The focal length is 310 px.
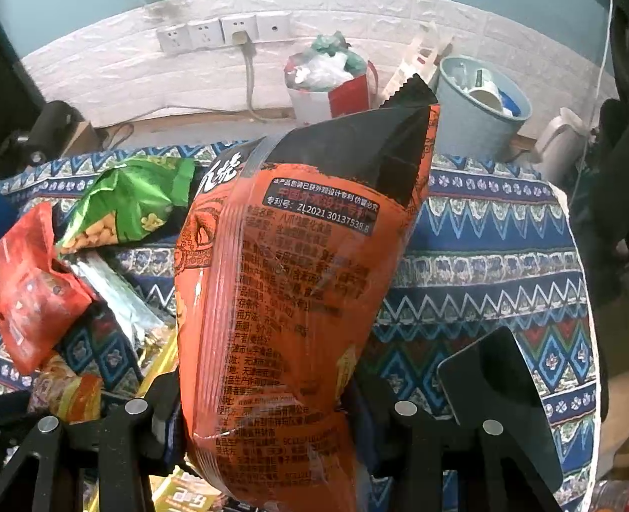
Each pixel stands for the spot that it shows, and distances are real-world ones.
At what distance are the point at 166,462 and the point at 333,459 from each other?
0.157 ft

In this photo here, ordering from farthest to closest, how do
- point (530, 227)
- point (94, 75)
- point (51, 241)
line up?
1. point (94, 75)
2. point (530, 227)
3. point (51, 241)

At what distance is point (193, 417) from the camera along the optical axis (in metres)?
0.071

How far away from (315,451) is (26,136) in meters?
1.078

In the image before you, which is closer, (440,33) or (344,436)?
(344,436)

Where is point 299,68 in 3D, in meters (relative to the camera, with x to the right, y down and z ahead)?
(-0.019, -0.398, 0.572)

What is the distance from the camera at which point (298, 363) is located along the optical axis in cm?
7.8

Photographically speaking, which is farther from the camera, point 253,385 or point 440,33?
point 440,33

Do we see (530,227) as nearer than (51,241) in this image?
No

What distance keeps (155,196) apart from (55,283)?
0.369 feet

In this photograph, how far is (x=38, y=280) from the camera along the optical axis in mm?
172

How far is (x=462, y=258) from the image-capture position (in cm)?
24.5

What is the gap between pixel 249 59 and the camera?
67.6 cm

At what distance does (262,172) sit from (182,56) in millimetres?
824

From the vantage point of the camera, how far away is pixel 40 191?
9.57 inches

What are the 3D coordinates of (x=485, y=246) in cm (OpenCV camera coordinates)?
(15.5, -1.0, 24.8)

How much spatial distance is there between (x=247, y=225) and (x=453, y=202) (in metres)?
0.230

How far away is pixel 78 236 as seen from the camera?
0.633 feet

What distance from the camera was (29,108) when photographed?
1.913 feet

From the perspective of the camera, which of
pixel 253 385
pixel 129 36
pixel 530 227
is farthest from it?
pixel 129 36

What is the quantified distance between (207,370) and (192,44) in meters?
0.836

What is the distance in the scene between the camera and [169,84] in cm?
71.7

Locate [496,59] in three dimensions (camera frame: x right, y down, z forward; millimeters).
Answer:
(509, -522, 596)
